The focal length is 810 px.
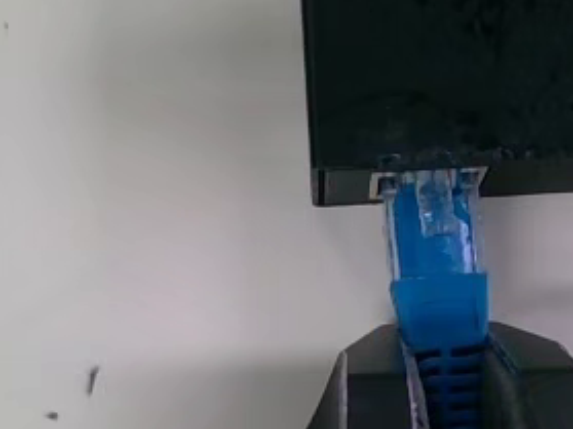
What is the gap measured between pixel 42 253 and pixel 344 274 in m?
0.04

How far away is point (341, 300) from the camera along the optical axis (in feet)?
0.35

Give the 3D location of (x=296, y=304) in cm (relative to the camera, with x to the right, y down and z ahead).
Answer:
(0.1, 1.2, 10.7)

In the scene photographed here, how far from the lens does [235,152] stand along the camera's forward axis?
0.366 feet

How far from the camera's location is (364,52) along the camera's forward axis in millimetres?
88

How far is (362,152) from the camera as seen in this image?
0.284ft

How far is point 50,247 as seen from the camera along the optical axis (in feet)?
0.37

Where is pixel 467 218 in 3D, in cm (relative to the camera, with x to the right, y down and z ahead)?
(2.0, 0.1, 9.0)

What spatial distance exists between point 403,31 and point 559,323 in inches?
1.74

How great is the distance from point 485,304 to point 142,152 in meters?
0.05

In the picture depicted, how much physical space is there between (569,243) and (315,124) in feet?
0.14

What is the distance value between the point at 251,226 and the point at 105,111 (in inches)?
1.01

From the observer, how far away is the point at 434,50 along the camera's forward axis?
88 mm

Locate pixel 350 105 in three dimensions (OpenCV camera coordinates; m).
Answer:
(0.007, -0.011, 0.088)

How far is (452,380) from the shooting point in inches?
3.45

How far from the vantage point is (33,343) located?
0.11m

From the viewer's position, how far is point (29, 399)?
0.352 ft

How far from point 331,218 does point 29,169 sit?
0.04 metres
